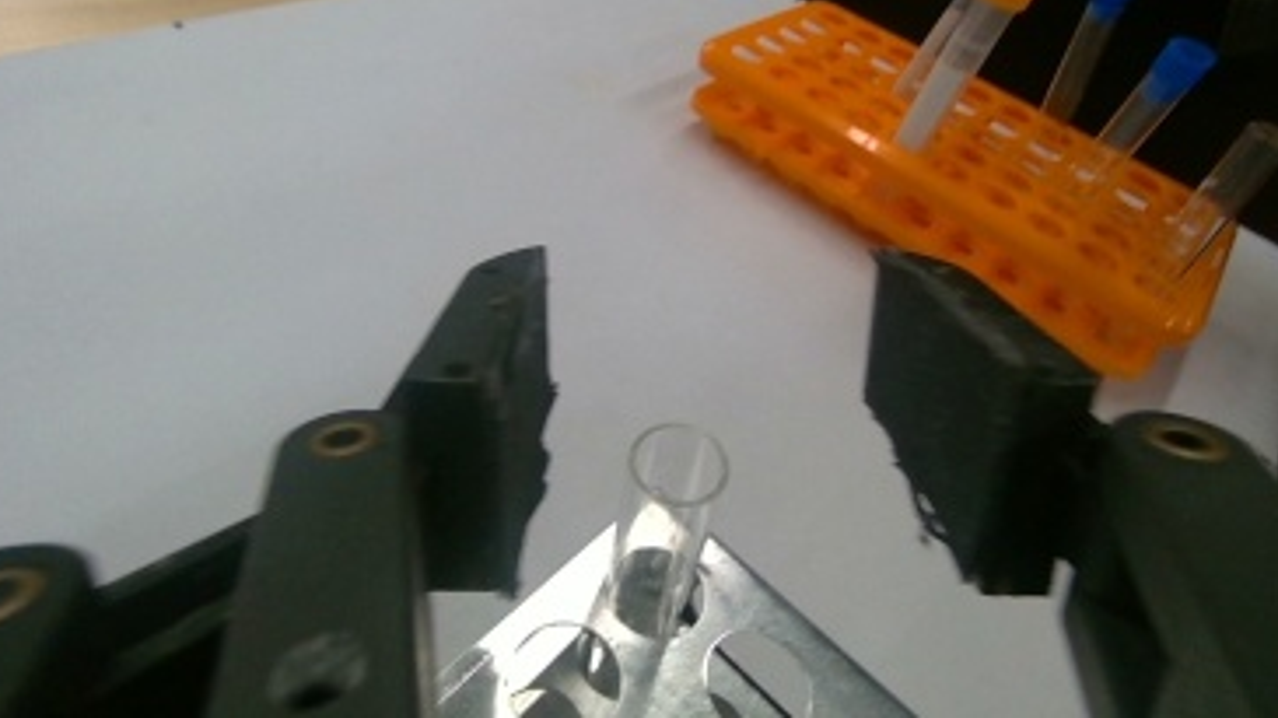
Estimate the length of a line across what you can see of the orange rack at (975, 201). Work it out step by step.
Real size ≈ 24.0 cm
Edges: (719, 37), (1205, 315)
Size in pixels = √((1205 - 719)² + (315 - 37)²) = 560 px
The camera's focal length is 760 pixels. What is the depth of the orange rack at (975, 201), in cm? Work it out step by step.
Distance from the camera = focal length · real size / size in pixels = 760 · 24.0 / 560 = 32.6 cm
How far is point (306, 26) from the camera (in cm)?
39.7
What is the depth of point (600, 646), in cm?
12.8
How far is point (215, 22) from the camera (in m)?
0.382
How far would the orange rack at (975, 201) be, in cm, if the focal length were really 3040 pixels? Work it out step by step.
Distance from the camera = focal length · real size / size in pixels = 3040 · 24.0 / 560 = 130.3 cm
